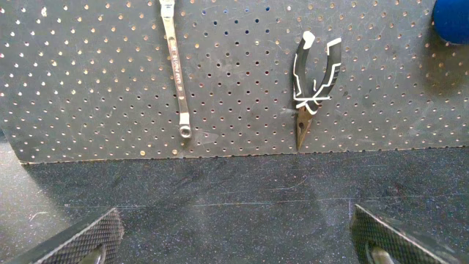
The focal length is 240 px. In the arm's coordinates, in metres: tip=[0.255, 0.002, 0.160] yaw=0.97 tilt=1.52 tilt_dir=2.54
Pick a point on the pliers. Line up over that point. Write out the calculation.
Pliers: at (308, 97)
Going straight down, the gripper lands: below the image
Gap right in the image ≈ 0.090 m
Gap up in the image ≈ 0.241 m
Image right, in the arm's axes = (cos(yaw), sin(yaw)) = (cos(0.97), sin(0.97)) = (0.565, 0.825)
Image up, in the arm's axes = (-sin(yaw), cos(yaw)) = (-0.825, 0.565)
Move = gap right × image right + gap up × image up = 0.090 × (0.565, 0.825) + 0.241 × (-0.825, 0.565) = (-0.148, 0.210) m
Goal = tip + move = (0.255, 0.002) + (-0.148, 0.210) = (0.107, 0.212) m
Length of the move = √((-0.148)² + 0.210²) = 0.257 m
Lined up before moving (within 0.02 m)? 0.257 ≥ 0.02, so no
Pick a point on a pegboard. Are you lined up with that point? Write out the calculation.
Pegboard: at (89, 100)
Going straight down, the gripper lands: below the image
Gap right in the image ≈ -0.219 m
Gap up in the image ≈ 0.237 m
Image right, in the arm's axes = (cos(yaw), sin(yaw)) = (cos(0.97), sin(0.97)) = (0.565, 0.825)
Image up, in the arm's axes = (-sin(yaw), cos(yaw)) = (-0.825, 0.565)
Move = gap right × image right + gap up × image up = -0.219 × (0.565, 0.825) + 0.237 × (-0.825, 0.565) = (-0.319, -0.047) m
Goal = tip + move = (0.255, 0.002) + (-0.319, -0.047) = (-0.064, -0.045) m
Length of the move = √((-0.319)² + (-0.047)²) = 0.322 m
Lined up (within 0.02 m)? 0.322 ≥ 0.02, so no
